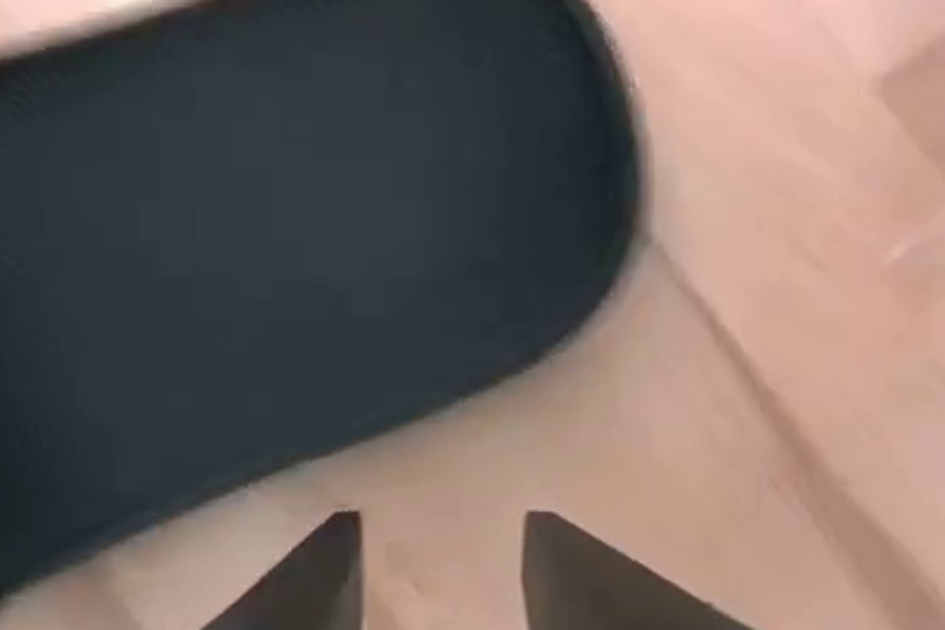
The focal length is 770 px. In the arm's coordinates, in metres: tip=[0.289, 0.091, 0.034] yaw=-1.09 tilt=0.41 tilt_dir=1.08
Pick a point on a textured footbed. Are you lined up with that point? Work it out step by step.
Textured footbed: at (41, 292)
Spot straight below the gripper: (487, 488)
Offset right in the image ~ -0.081 m
Offset up in the image ~ 0.039 m
Image right, in the arm's axes = (cos(yaw), sin(yaw)) = (cos(-1.09), sin(-1.09)) = (0.462, -0.887)
Image up, in the arm's axes = (-sin(yaw), cos(yaw)) = (0.887, 0.462)
Move = offset right * image right + offset up * image up = -0.081 * (0.462, -0.887) + 0.039 * (0.887, 0.462) = (-0.003, 0.090) m
Goal = tip + move = (0.289, 0.091) + (-0.003, 0.090) = (0.286, 0.181) m
Distance to move = sqrt((-0.003)**2 + 0.090**2) = 0.090 m
Lined up (within 0.02 m)? 0.090 >= 0.02, so no
